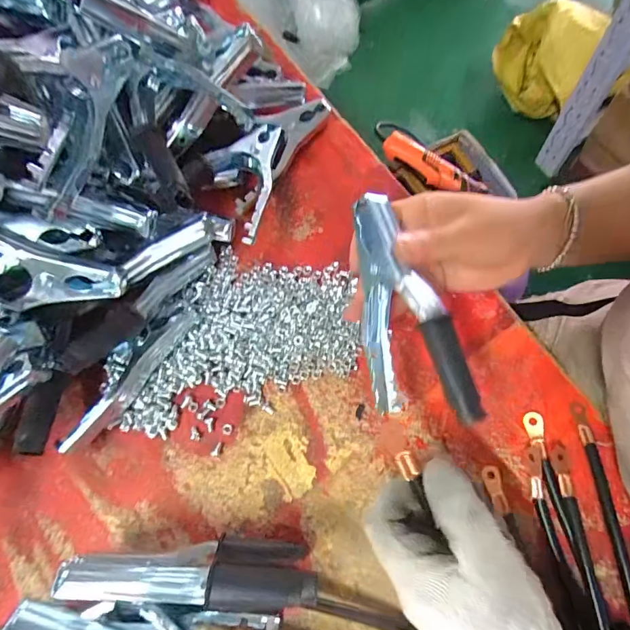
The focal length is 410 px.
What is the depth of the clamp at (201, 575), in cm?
26.3
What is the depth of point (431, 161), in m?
0.667
